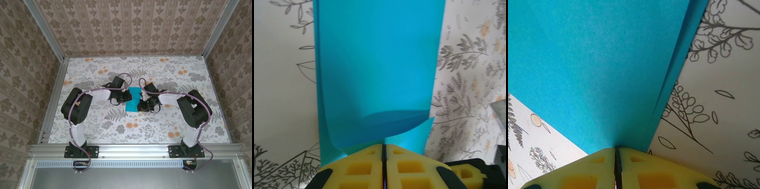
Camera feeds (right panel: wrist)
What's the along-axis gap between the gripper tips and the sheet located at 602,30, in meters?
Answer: around 0.006 m
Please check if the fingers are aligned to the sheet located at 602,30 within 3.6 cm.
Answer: no
